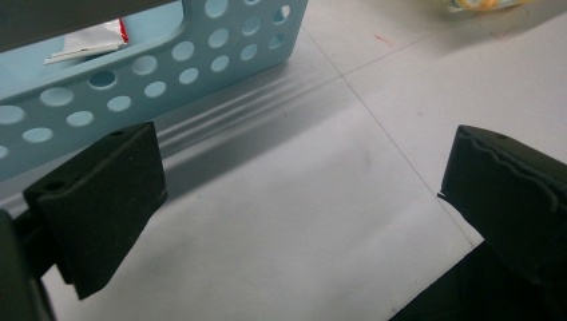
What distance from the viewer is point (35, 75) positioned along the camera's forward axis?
138mm

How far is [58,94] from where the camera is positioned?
9.8cm

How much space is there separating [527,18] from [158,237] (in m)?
0.275

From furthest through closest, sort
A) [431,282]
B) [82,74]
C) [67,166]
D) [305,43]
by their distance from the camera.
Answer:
[305,43] → [431,282] → [82,74] → [67,166]

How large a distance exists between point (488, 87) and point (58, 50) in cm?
24.1

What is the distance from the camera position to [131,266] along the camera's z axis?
115mm

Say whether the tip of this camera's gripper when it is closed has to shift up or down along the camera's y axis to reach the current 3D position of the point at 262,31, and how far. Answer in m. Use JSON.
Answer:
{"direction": "up", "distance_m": 0.052}

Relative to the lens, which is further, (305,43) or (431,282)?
(305,43)

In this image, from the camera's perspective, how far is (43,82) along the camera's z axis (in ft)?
0.292

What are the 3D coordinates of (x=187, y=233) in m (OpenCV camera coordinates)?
(-0.040, 0.031, 0.122)

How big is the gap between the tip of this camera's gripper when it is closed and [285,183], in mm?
32

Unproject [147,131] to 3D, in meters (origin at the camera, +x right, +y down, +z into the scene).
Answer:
(-0.037, -0.008, 0.079)

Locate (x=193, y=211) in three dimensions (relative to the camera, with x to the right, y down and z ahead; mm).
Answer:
(-39, 22, 126)

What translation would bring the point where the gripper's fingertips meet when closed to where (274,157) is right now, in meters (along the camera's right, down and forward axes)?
(-0.009, 0.003, 0.033)

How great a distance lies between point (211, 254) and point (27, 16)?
0.310ft

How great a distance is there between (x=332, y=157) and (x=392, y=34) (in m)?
0.098

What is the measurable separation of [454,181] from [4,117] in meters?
0.141

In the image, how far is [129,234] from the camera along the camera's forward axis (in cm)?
7.2

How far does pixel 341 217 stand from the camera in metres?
0.133

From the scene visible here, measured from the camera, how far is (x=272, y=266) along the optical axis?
121 millimetres

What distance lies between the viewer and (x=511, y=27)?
0.653ft

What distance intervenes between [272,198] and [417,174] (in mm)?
75

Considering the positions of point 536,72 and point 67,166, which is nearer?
point 67,166

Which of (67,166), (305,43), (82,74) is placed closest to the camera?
(67,166)

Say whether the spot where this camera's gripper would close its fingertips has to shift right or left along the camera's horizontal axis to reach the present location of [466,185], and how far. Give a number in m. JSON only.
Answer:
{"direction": "right", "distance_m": 0.046}

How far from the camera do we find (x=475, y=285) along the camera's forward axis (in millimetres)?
126

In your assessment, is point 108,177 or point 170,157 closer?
point 108,177
